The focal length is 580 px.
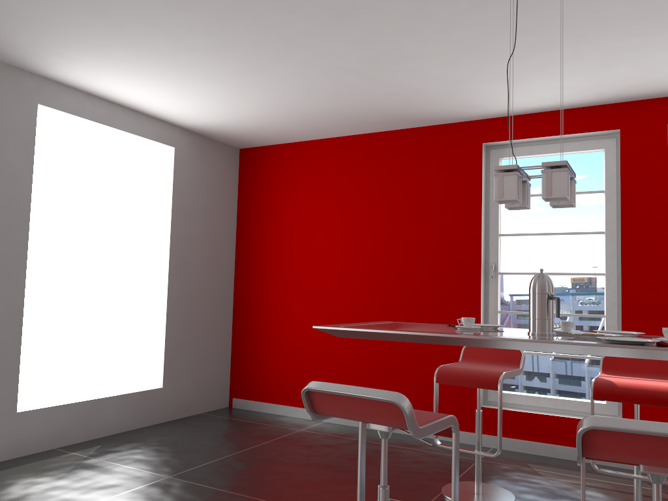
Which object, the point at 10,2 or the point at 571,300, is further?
the point at 571,300

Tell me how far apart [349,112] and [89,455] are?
3161 mm

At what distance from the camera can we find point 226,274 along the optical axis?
5.73 m

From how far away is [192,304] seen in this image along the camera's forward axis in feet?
17.4

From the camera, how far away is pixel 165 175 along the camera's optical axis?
5.17m

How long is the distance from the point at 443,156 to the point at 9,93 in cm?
324

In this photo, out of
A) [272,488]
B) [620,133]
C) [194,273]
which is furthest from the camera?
[194,273]

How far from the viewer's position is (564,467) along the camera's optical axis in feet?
13.1

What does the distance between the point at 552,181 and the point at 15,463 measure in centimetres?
364

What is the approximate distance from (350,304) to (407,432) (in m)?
3.19

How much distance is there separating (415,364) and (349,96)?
223 centimetres

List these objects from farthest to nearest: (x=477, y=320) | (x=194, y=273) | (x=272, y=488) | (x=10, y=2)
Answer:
(x=194, y=273)
(x=477, y=320)
(x=272, y=488)
(x=10, y=2)

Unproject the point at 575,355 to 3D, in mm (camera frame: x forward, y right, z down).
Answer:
(4344, 1815, 786)

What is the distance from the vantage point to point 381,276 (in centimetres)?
504

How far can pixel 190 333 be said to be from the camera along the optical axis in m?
5.28

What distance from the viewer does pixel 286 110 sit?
15.2ft

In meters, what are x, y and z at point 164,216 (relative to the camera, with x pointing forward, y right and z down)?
(5.13, -1.51, -0.30)

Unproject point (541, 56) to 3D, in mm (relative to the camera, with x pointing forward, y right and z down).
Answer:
(3459, 1242, -1160)

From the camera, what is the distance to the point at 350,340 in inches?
202

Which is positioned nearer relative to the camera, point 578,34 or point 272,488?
point 578,34

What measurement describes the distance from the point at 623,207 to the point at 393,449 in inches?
96.1

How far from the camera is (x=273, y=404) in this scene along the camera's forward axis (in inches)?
215

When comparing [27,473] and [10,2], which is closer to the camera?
[10,2]
